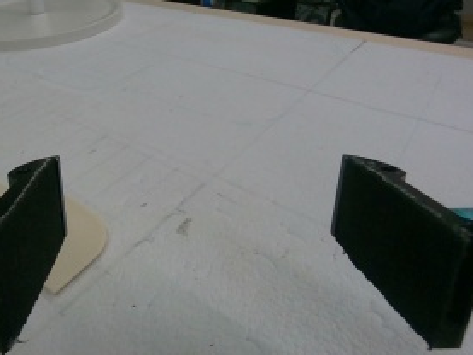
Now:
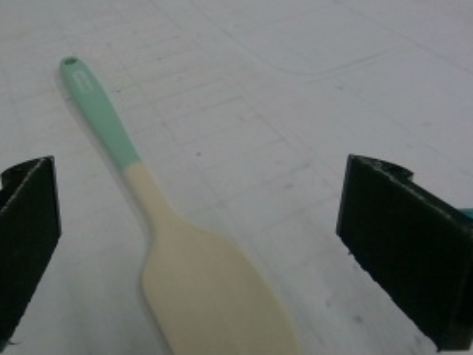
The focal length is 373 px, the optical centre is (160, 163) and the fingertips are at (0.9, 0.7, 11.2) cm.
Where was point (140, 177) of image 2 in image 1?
out of view
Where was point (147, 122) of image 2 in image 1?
out of view
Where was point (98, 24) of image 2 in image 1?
out of view
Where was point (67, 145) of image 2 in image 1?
out of view
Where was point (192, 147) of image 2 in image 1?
[17, 149]
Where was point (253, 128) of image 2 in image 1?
[63, 126]
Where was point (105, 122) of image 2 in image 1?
out of view
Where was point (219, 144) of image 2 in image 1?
[38, 141]
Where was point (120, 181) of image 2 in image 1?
out of view
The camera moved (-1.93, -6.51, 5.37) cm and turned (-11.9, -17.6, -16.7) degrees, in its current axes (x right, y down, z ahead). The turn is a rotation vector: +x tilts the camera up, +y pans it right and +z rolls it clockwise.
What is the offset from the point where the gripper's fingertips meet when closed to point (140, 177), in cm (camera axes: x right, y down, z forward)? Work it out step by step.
Same point in image 1: out of view, so can't triangulate
Depth ≈ 17.3 cm
Right of the camera = (x − centre x) × depth ÷ focal length = (140 − 160) × 17.3 ÷ 373 = -0.9 cm
Down from the camera = (y − centre y) × depth ÷ focal length = (177 − 163) × 17.3 ÷ 373 = 0.6 cm
Offset = (right, down, depth) − fingertips = (-0.9, 0.6, 17.3) − (0.9, 0.7, 11.2) = (-1.8, -0.1, 6.1) cm
Between the fingers? no
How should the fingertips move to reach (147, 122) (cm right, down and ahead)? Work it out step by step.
Same point in image 1: out of view, so can't triangulate
Depth ≈ 20.0 cm
Right of the camera = (x − centre x) × depth ÷ focal length = (147 − 160) × 20.0 ÷ 373 = -0.7 cm
Down from the camera = (y − centre y) × depth ÷ focal length = (122 − 163) × 20.0 ÷ 373 = -2.2 cm
Offset = (right, down, depth) − fingertips = (-0.7, -2.2, 20.0) − (0.9, 0.7, 11.2) = (-1.6, -2.9, 8.8) cm
Between the fingers? no
